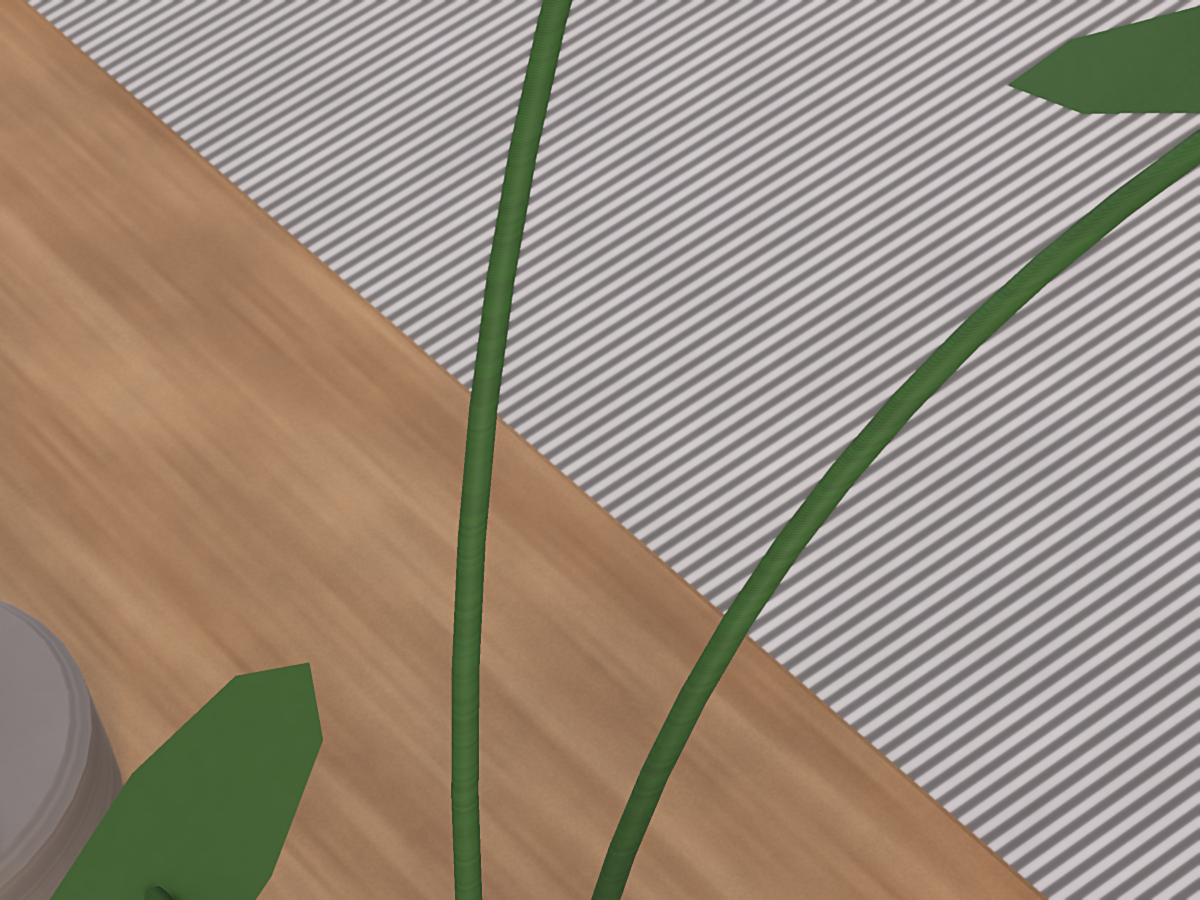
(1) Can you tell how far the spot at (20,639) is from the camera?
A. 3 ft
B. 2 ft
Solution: A.
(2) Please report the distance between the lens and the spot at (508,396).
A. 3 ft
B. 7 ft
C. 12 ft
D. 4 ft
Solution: B.
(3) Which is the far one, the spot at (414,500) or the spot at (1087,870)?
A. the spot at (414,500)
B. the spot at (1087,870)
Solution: B.
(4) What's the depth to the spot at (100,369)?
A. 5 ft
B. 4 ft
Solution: B.
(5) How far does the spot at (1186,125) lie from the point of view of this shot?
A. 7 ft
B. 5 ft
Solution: A.
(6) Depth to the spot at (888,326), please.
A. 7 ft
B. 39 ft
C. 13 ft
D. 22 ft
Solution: A.
